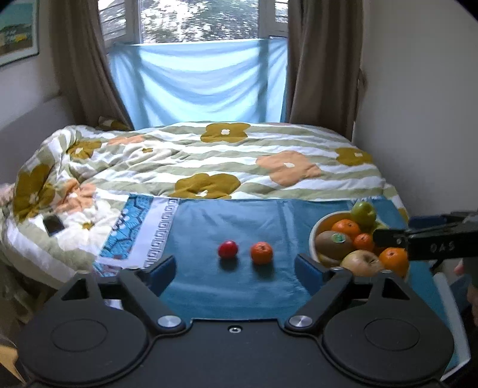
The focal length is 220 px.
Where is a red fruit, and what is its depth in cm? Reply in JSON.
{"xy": [228, 249], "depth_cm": 36.1}
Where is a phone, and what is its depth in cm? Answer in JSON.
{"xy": [53, 225], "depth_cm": 67.0}
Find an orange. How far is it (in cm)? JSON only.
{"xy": [261, 253], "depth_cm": 34.8}
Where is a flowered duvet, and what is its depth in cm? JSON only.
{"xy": [239, 161], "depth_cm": 97.8}
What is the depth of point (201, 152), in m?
1.067
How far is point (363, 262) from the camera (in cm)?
27.4
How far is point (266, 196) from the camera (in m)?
0.820
